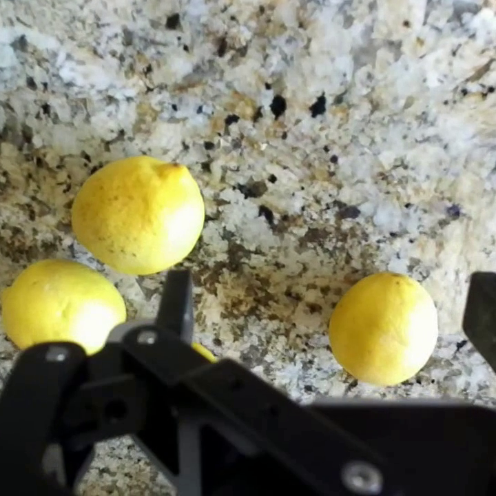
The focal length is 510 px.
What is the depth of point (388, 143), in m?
0.279
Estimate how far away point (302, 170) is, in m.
0.287
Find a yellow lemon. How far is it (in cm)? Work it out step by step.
Location: (138, 207)
Endpoints: (75, 199), (200, 231)
Size in pixels = sqrt((200 - 75)**2 + (231 - 199)**2) = 129 px
Physical size ~ 6.5 cm
Depth = focal length * physical size / size in pixels = 510 * 6.5 / 129 = 25.7 cm
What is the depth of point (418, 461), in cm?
8.3
